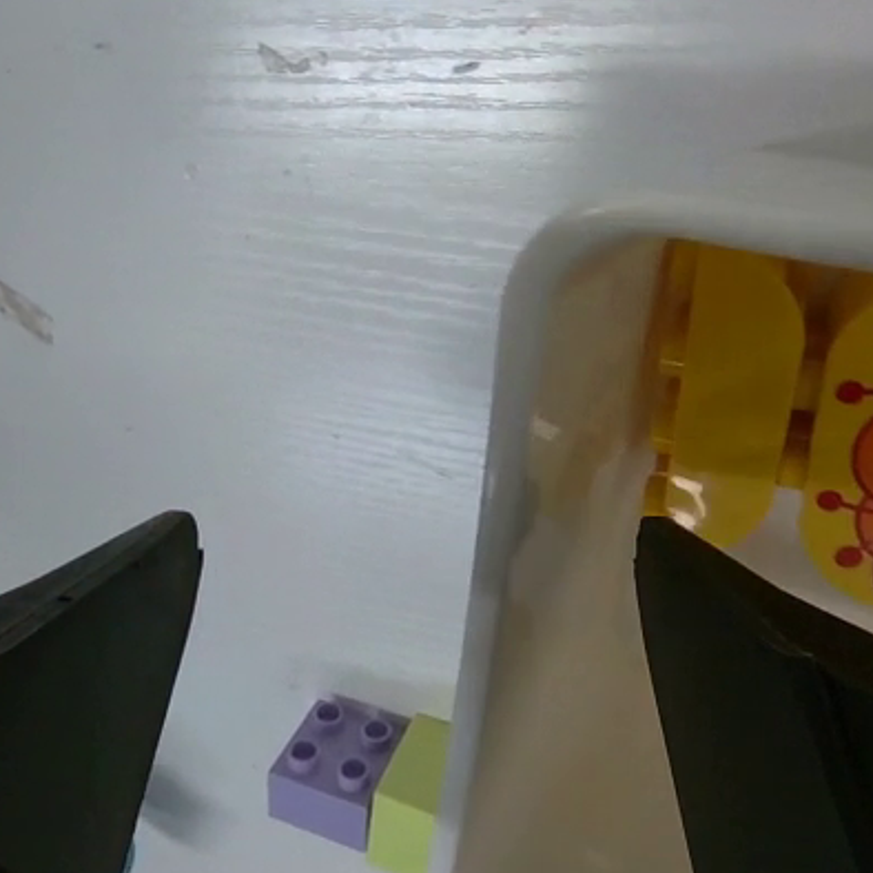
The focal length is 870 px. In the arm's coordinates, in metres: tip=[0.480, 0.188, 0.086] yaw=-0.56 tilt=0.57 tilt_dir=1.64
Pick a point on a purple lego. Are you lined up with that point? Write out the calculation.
Purple lego: at (326, 772)
Going straight down, the gripper lands at: (523, 398)
Gap right in the picture ≈ -0.048 m
Gap up in the picture ≈ -0.115 m
Picture right, in the arm's axes = (cos(yaw), sin(yaw)) = (cos(-0.56), sin(-0.56)) = (0.847, -0.531)
Picture up, in the arm's axes = (-sin(yaw), cos(yaw)) = (0.531, 0.847)
Move = gap right · picture right + gap up · picture up = -0.048 · (0.847, -0.531) + (-0.115) · (0.531, 0.847) = (-0.102, -0.072) m
Goal = tip + move = (0.480, 0.188) + (-0.102, -0.072) = (0.378, 0.116) m
Length of the move = √((-0.102)² + (-0.072)²) = 0.125 m
Lined up (within 0.02 m)? 0.125 ≥ 0.02, so no
